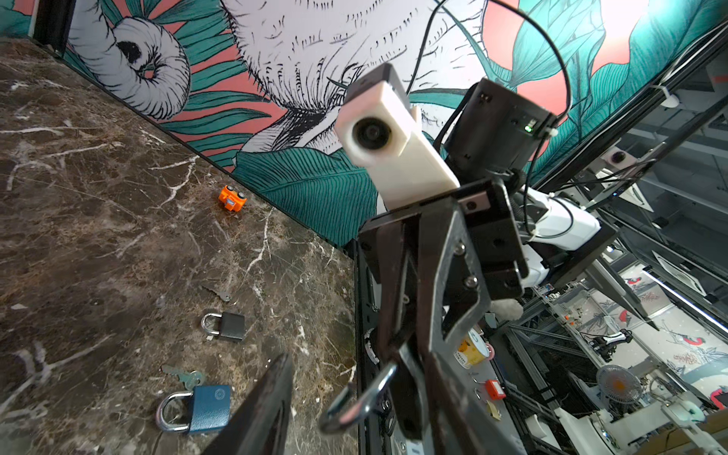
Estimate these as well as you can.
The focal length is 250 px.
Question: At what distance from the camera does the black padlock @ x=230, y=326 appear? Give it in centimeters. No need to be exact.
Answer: The black padlock @ x=230, y=326 is at a depth of 32 centimeters.

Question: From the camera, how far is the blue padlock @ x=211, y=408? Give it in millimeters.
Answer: In camera coordinates, the blue padlock @ x=211, y=408 has a depth of 251 millimeters.

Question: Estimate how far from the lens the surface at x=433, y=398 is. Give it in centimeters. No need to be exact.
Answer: From where the picture was taken, the surface at x=433, y=398 is about 8 centimeters away.

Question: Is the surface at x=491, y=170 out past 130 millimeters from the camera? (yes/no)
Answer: yes

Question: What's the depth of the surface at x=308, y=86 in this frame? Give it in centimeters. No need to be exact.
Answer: The surface at x=308, y=86 appears at a camera distance of 55 centimeters.

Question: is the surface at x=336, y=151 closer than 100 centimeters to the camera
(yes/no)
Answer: yes

